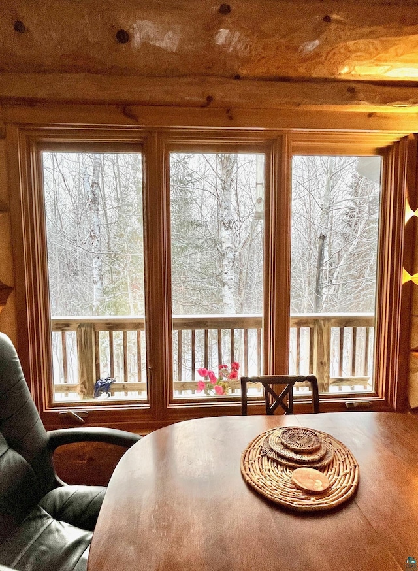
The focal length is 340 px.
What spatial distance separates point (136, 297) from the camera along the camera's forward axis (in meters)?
2.06

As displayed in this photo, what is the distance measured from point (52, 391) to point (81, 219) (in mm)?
1042

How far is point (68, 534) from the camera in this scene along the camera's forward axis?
3.94 feet

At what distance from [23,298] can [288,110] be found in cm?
179

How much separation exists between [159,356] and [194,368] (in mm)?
281

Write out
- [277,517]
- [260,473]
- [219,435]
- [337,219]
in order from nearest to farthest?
[277,517] < [260,473] < [219,435] < [337,219]

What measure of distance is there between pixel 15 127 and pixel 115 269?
91 centimetres

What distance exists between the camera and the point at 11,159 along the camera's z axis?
1813mm

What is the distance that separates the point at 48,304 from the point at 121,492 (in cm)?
129

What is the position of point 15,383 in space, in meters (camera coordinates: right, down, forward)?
(-0.77, 0.39, 1.36)

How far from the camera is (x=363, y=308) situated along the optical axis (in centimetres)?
221

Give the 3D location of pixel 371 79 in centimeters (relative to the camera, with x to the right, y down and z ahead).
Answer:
(87, -110, 183)

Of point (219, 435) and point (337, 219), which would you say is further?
point (337, 219)

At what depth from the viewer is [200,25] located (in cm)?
159

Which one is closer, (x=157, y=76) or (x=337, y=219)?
(x=157, y=76)

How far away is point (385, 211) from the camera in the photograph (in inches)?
83.1

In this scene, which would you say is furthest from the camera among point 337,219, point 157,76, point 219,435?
point 337,219

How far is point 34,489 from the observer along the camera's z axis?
1325 mm

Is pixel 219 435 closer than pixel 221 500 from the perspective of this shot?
No

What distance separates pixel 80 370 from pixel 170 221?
107 centimetres

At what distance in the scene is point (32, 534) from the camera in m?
1.19

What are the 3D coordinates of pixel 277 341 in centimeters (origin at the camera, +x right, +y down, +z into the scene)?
(42, 34, 207)

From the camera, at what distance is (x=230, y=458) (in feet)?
3.96
